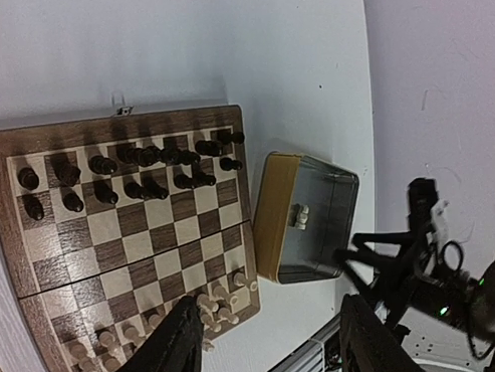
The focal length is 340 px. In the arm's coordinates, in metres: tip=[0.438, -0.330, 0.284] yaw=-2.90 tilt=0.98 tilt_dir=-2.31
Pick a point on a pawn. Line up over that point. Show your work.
Pawn: pixel (226, 167)
Where the gripper would land: (52, 204)
Gap right in the picture ~ 0.194 m
Gap up in the picture ~ 0.027 m
Picture right, in the arm's axes = (cos(yaw), sin(yaw)) = (cos(-2.90), sin(-2.90)) = (-0.971, -0.239)
Picture up, in the arm's axes = (-sin(yaw), cos(yaw)) = (0.239, -0.971)
Move = gap right * picture right + gap up * picture up = 0.194 * (-0.971, -0.239) + 0.027 * (0.239, -0.971) = (-0.182, -0.073) m
Goal = tip + move = (0.438, -0.330) + (-0.182, -0.073) = (0.256, -0.403) m
Distance to move = sqrt((-0.182)**2 + (-0.073)**2) = 0.196 m
Lined up already (within 0.02 m)? 0.196 >= 0.02, so no
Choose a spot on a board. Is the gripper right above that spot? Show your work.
Board: pixel (94, 269)
Where the gripper would land: (52, 204)
Gap right in the picture ~ 0.036 m
Gap up in the picture ~ -0.066 m
Picture right, in the arm's axes = (cos(yaw), sin(yaw)) = (cos(-2.90), sin(-2.90)) = (-0.971, -0.239)
Picture up, in the arm's axes = (-sin(yaw), cos(yaw)) = (0.239, -0.971)
Move = gap right * picture right + gap up * picture up = 0.036 * (-0.971, -0.239) + (-0.066) * (0.239, -0.971) = (-0.051, 0.055) m
Goal = tip + move = (0.438, -0.330) + (-0.051, 0.055) = (0.387, -0.275) m
Distance to move = sqrt((-0.051)**2 + 0.055**2) = 0.075 m
Lined up (within 0.02 m)? 0.075 >= 0.02, so no
